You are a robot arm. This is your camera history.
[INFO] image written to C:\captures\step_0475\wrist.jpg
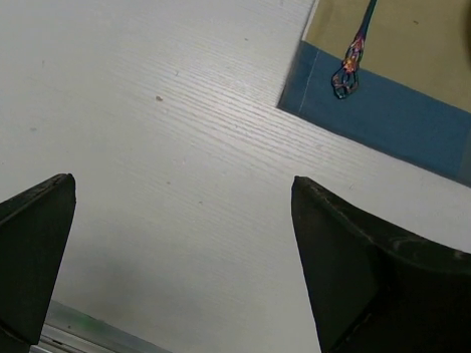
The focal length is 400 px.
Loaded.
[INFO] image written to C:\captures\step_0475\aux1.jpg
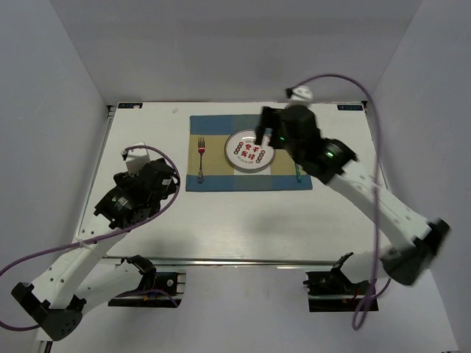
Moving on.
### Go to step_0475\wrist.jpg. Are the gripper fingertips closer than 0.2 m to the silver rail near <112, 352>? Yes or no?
no

